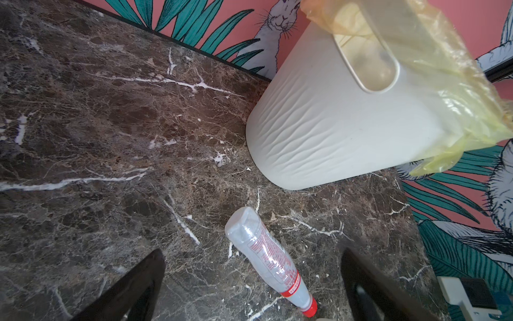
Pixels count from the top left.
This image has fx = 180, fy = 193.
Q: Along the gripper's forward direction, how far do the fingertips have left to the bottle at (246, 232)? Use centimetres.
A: 12.1 cm
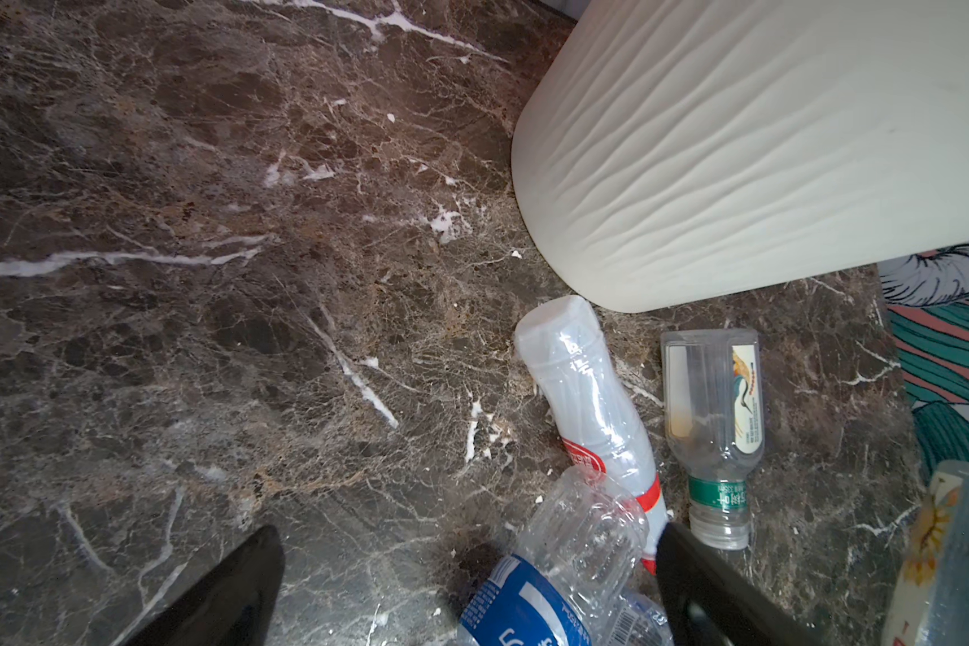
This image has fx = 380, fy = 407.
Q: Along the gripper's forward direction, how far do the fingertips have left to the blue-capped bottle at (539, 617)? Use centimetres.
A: 5.0 cm
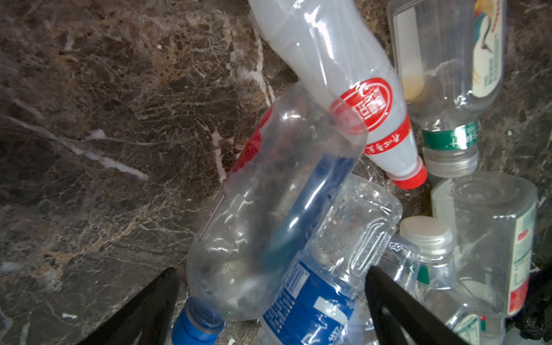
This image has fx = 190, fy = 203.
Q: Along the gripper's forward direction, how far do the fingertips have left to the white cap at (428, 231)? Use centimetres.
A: 7.3 cm
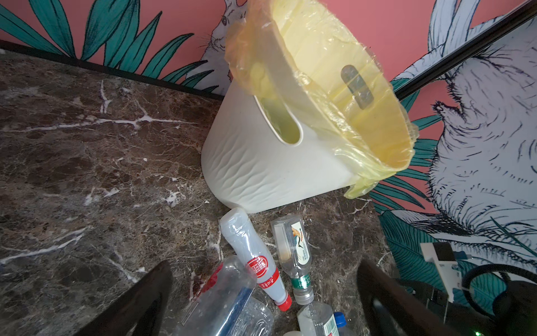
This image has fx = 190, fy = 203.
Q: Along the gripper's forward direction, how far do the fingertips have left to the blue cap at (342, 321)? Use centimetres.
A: 15.4 cm
